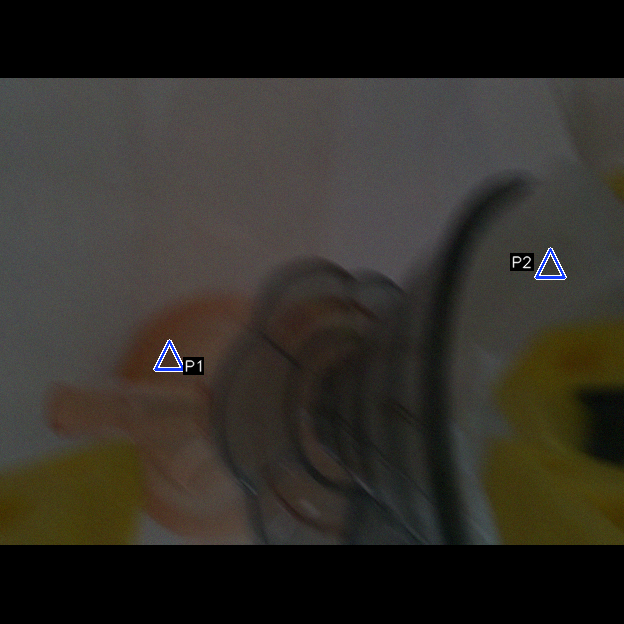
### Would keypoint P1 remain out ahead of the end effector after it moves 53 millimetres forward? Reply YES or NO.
YES

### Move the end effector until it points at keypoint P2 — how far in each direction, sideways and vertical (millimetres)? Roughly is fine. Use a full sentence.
Lining up the fingers on keypoint P2 means moving them 41 millimetres to the right and 36 millimetres up.

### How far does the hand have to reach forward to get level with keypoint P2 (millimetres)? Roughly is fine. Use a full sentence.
Measured along the approach axis, the fingertips are short of keypoint P2 by 11 millimetres.

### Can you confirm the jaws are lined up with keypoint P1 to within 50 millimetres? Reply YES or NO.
NO

